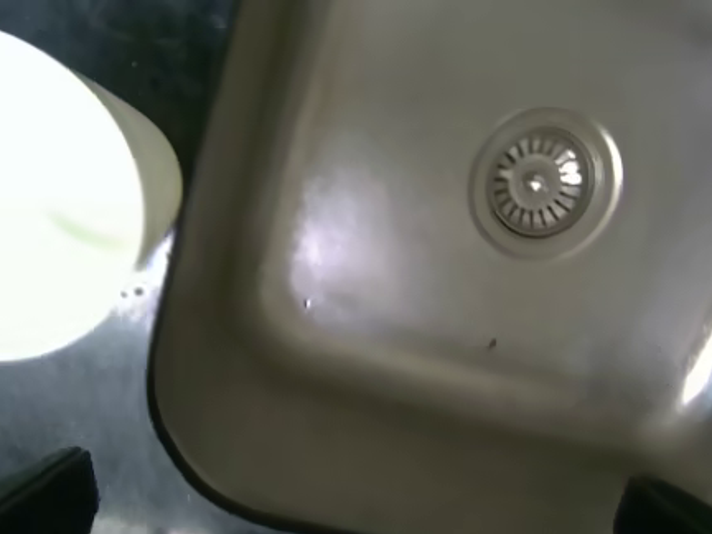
Prompt: If two balls were rolled at equal speed straight from the camera, one to the white cup and one to the drain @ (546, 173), which object would be hit first, the white cup or the drain?
Response: The white cup.

Prompt: If you set aside whichever of the drain and the white cup is farther from the camera, is the white cup what remains?
Response: Yes.

Prompt: Suppose I flip the picture like a mirror. Where does the white cup land relative to the drain: right or left?
Response: Right.

Prompt: Sweeping your eyes right to left across the picture, which one do you see second, the white cup or the drain?
Response: The white cup.

